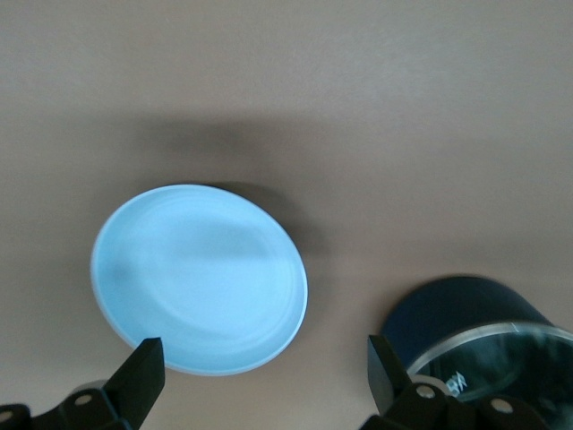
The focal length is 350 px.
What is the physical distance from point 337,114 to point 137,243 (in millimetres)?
215

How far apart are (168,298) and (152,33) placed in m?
0.24

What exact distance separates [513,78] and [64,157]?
383 mm

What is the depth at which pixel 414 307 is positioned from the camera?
0.31m

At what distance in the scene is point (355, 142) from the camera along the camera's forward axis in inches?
11.48

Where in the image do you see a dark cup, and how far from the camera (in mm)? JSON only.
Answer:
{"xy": [466, 327], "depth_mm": 257}

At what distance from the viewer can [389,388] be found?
4.51 inches

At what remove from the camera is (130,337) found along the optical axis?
337 mm

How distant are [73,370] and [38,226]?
0.561 feet

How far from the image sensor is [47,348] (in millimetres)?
375

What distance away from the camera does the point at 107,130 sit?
0.30 meters

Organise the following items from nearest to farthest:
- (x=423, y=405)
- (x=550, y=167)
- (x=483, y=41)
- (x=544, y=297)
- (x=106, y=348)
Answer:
(x=423, y=405) < (x=483, y=41) < (x=550, y=167) < (x=544, y=297) < (x=106, y=348)

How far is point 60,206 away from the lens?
0.32m

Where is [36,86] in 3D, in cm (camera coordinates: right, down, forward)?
(-21.3, -11.0, 28.9)

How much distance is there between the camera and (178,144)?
0.30 meters

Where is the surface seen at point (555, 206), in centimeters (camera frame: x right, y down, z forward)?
(23.3, -0.9, 29.9)

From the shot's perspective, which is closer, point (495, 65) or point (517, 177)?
point (495, 65)

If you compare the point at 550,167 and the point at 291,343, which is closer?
the point at 550,167
